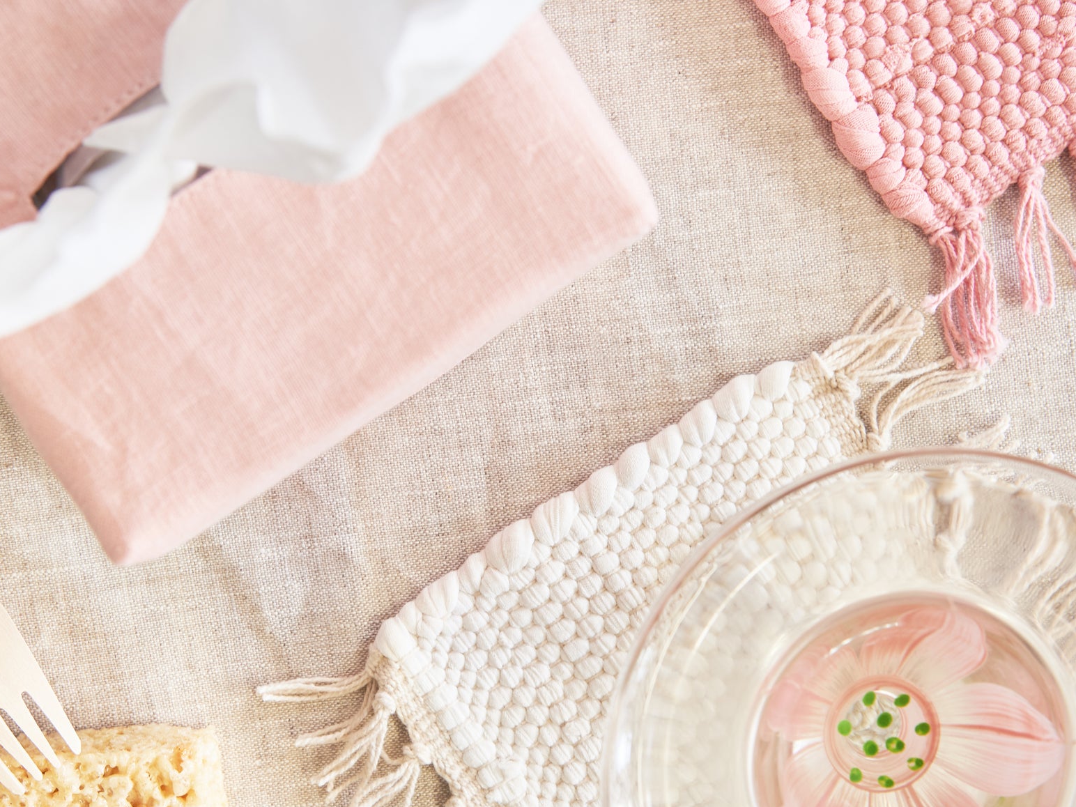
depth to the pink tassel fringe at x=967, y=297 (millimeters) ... 306
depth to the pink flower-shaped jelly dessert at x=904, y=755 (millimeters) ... 249
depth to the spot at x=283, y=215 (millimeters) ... 253
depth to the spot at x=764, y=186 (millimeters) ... 304
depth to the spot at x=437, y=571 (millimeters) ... 307
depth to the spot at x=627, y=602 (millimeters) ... 299
